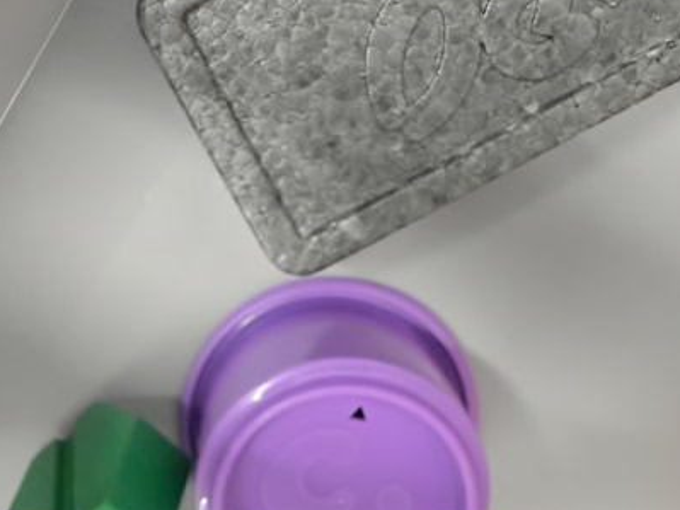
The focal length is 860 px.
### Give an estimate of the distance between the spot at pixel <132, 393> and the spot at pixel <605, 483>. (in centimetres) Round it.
My estimate is 10 cm.

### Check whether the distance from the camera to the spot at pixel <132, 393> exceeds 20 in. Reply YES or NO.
NO.

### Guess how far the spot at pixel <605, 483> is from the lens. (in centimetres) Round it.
Estimated at 18 cm.

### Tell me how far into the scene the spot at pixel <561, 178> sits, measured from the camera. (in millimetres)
Depth: 167 mm.

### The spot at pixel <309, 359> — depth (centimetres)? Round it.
Its depth is about 14 cm.

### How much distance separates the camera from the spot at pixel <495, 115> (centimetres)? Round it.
About 14 cm.

